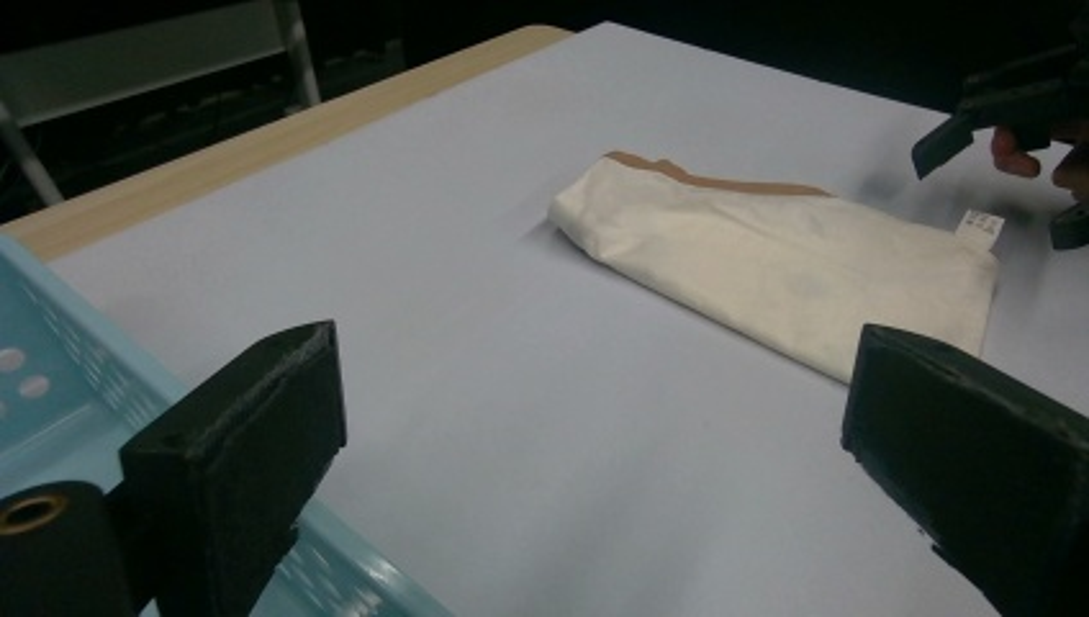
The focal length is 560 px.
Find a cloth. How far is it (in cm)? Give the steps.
Position in the image: (784, 258)
Endpoints: (570, 239), (988, 310)
Apparent span = √((988 - 570)² + (310 - 239)²) = 424 px
True span ≈ 22.8 cm
Distance = focal length · true span / apparent span = 560 · 22.8 / 424 = 30.1 cm
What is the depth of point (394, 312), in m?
0.292
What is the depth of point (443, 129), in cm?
43.8
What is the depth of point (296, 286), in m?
0.303
